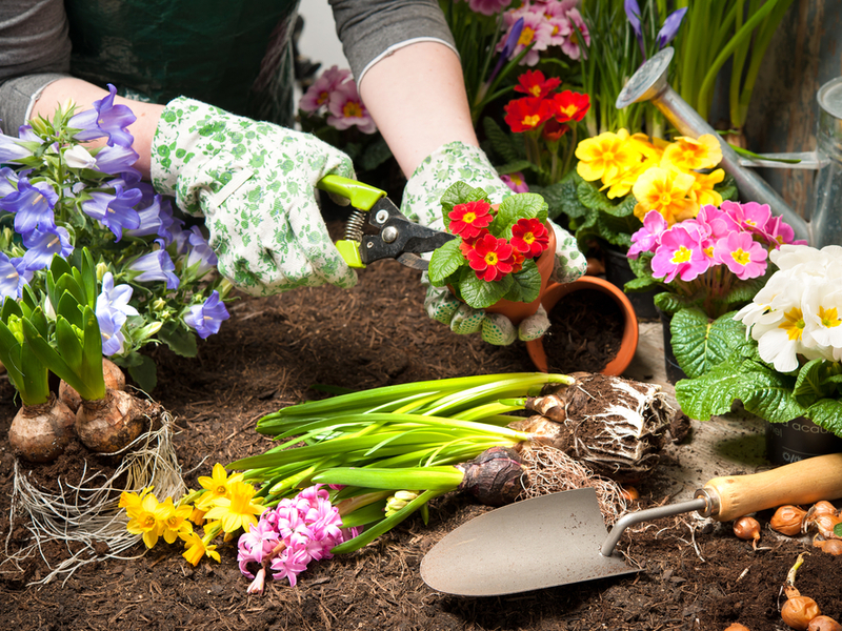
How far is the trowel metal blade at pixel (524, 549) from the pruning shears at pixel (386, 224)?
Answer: approximately 0.253 m
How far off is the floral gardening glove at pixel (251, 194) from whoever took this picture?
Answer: approximately 0.735 m
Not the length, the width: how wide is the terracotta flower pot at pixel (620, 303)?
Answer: approximately 0.079 m
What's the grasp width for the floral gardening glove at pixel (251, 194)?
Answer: approximately 0.110 m
